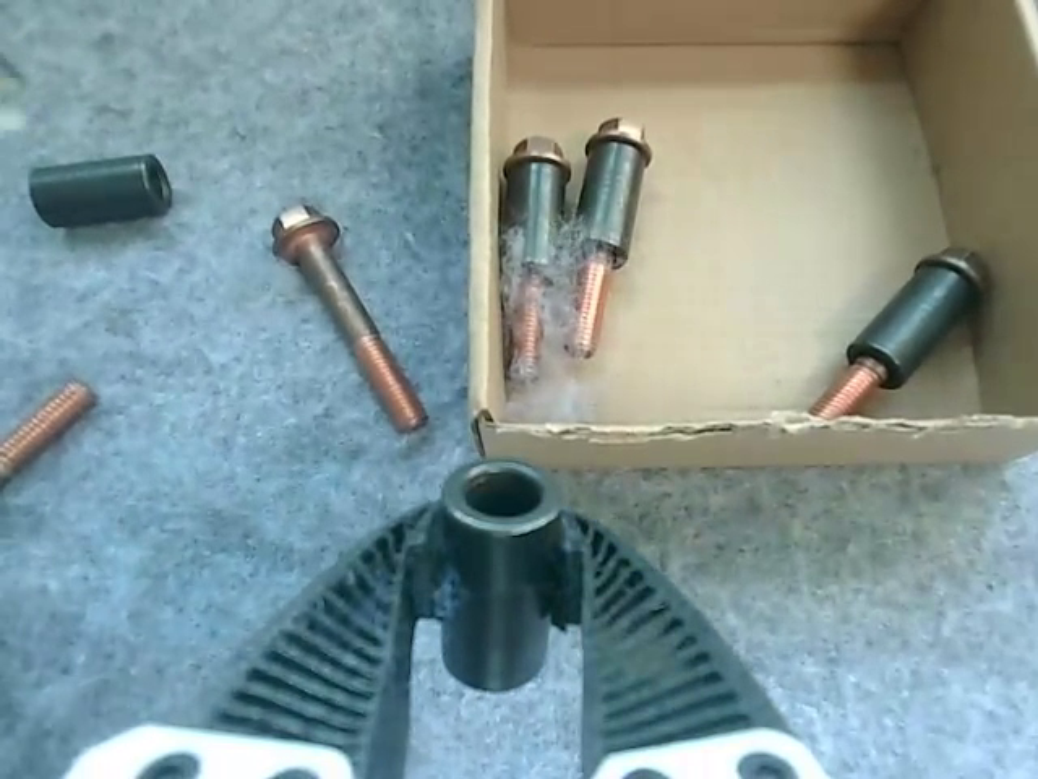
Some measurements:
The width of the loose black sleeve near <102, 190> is 1.8 centimeters.
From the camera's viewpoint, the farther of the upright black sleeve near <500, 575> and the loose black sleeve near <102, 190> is the loose black sleeve.
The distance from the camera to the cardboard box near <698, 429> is 16.0 centimeters.
